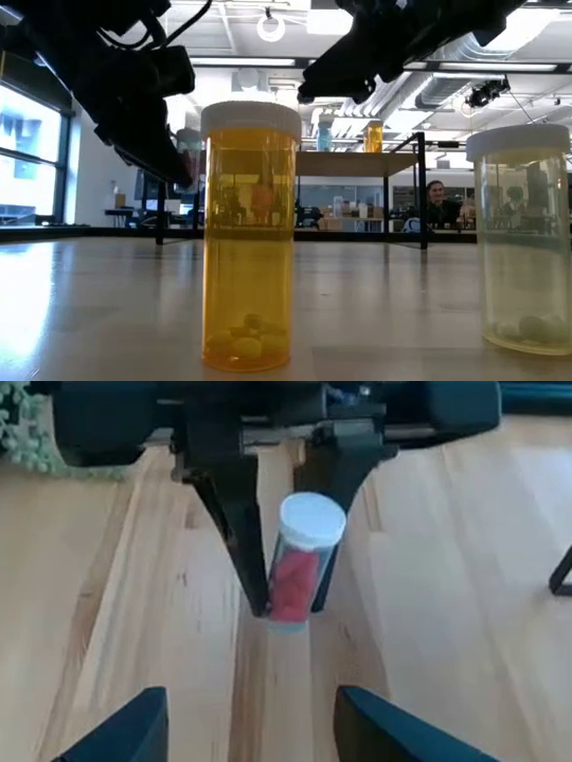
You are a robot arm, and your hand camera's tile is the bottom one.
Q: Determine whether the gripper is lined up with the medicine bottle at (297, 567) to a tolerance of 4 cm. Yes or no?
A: yes
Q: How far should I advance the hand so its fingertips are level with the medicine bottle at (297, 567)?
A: approx. 4.9 in
